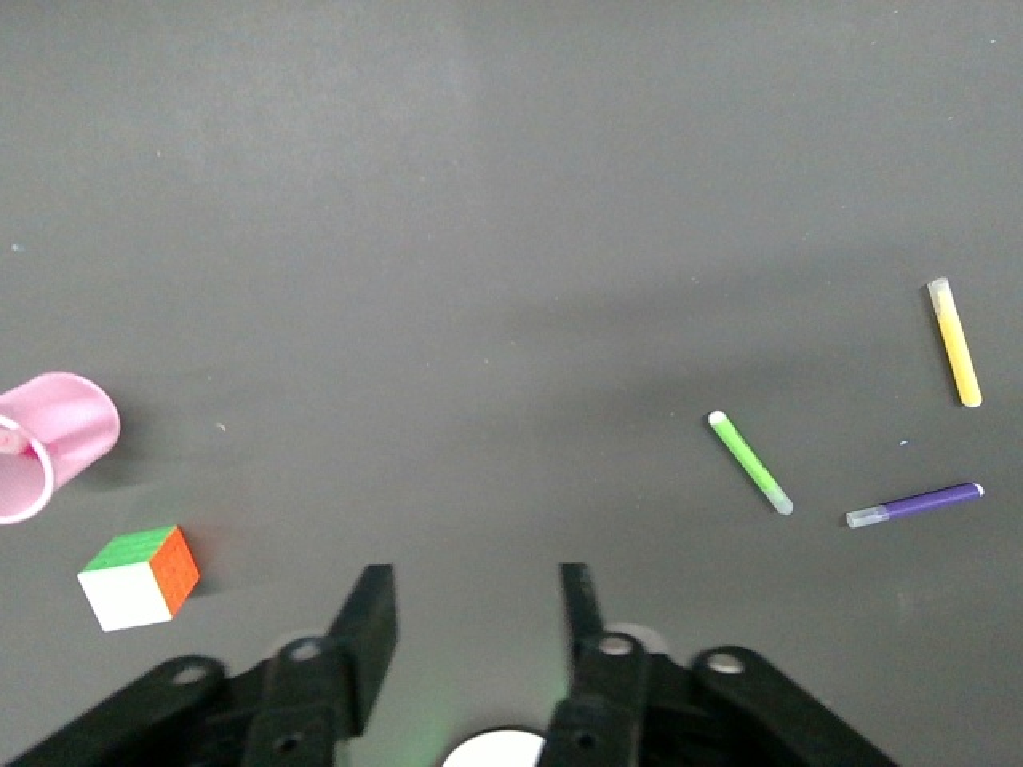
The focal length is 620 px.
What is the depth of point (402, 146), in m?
0.474
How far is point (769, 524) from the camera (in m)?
0.611
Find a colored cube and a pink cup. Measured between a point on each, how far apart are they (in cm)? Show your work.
Colored cube: pixel (138, 576), depth ≈ 52.0 cm
Pink cup: pixel (53, 441), depth ≈ 45.1 cm
Difference in the image plane ≈ 12.1 cm
Depth difference = 52.0 - 45.1 = 6.9 cm
Total distance = sqrt(difference in the image plane^2 + depth difference^2) = sqrt(12.1^2 + 6.9^2) = 13.9 cm
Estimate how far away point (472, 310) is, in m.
0.521
